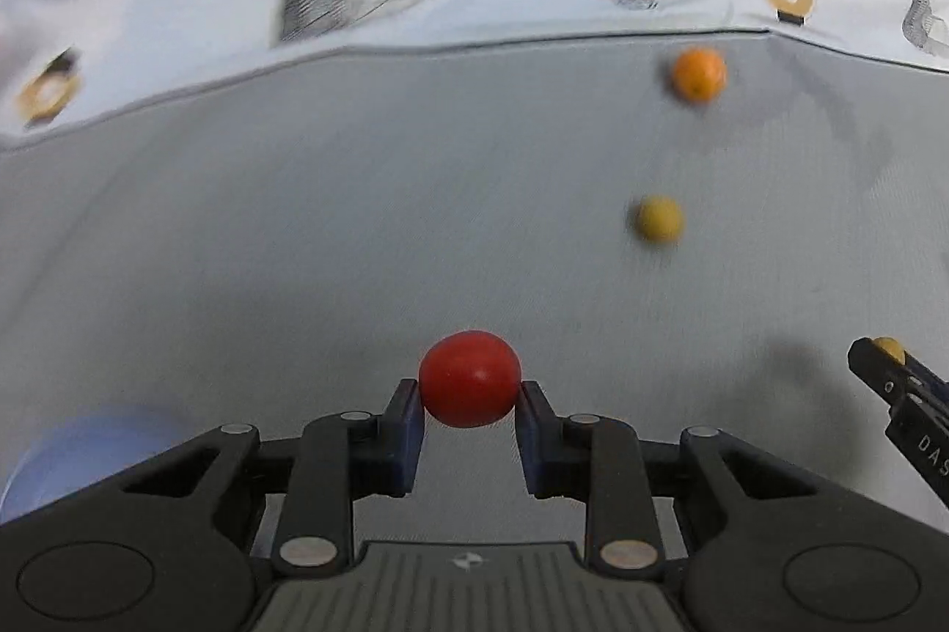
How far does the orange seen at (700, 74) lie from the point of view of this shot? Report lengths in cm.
31.6 cm

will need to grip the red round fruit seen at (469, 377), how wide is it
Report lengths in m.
0.026 m

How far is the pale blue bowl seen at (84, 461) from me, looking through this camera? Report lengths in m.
0.219 m

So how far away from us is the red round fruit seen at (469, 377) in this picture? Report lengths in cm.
13.3 cm

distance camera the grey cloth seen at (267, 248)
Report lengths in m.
0.286 m

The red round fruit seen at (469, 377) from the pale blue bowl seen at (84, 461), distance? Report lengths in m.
0.233 m

